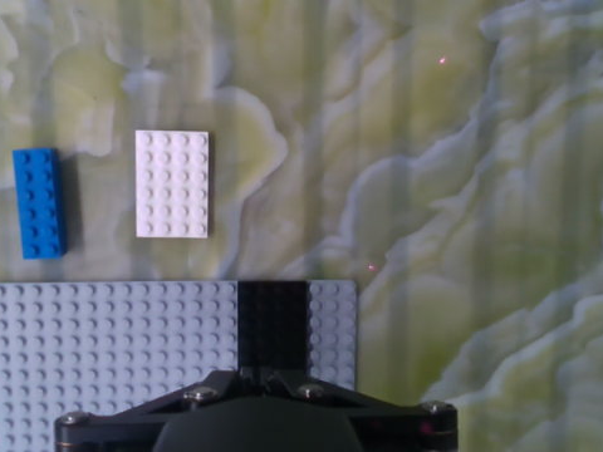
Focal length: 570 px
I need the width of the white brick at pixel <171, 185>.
3.2 cm.
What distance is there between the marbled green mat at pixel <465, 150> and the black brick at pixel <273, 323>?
11.9 cm.
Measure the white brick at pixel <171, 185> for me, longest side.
4.7 cm.
